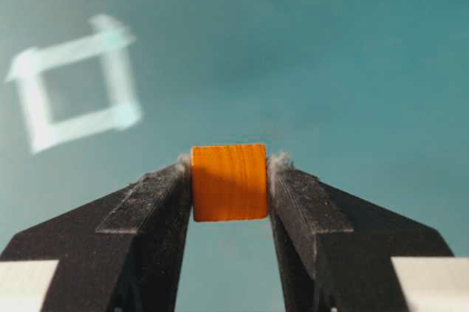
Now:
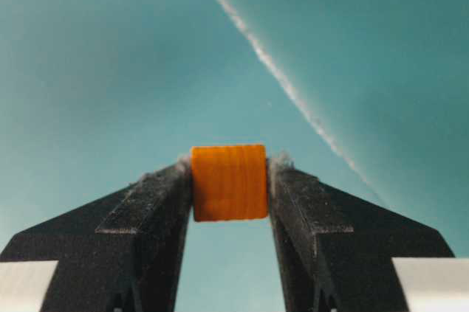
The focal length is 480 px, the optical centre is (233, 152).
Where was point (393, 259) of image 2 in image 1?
on the gripper
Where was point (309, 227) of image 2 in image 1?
on the gripper
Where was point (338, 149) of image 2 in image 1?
out of view
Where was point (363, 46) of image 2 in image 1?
out of view
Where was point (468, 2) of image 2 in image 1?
out of view
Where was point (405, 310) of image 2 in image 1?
on the gripper
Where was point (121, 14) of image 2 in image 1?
out of view
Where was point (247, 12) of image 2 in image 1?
out of view
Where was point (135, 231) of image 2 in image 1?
on the gripper
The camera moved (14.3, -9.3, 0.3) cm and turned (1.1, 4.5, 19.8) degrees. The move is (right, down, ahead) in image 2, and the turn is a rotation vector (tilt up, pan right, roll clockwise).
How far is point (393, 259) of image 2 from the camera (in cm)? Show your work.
In image 1: it moves with the camera, so can't triangulate
Depth by eye ~ 8.0 cm
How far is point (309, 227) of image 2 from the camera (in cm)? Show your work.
In image 1: it moves with the camera, so can't triangulate
Depth by eye ~ 10.0 cm
